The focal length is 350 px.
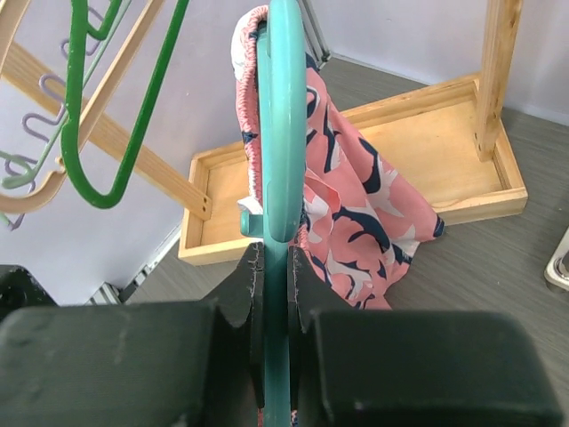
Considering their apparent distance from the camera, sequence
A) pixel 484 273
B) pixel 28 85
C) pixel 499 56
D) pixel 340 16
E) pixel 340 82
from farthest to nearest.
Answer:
1. pixel 340 82
2. pixel 340 16
3. pixel 484 273
4. pixel 28 85
5. pixel 499 56

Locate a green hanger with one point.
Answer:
(133, 133)

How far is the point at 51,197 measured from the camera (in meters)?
0.329

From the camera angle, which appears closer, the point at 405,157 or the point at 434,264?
the point at 434,264

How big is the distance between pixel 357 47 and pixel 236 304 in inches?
30.05

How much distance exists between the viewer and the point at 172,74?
2.073 feet

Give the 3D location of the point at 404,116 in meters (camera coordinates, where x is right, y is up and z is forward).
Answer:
(0.217, 0.175, 0.633)

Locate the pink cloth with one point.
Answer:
(347, 205)

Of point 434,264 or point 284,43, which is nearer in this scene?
point 284,43

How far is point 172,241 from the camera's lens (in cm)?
77.5

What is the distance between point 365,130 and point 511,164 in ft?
0.846

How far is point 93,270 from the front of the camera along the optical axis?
28.90 inches

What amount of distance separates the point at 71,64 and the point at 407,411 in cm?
33.1

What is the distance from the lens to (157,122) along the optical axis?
2.172 ft

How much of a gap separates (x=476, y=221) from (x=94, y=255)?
711mm

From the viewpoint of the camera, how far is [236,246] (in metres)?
0.607

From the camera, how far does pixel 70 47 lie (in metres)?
0.270

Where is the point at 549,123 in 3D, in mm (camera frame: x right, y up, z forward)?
(408, 139, 532)

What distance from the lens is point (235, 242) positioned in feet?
2.002
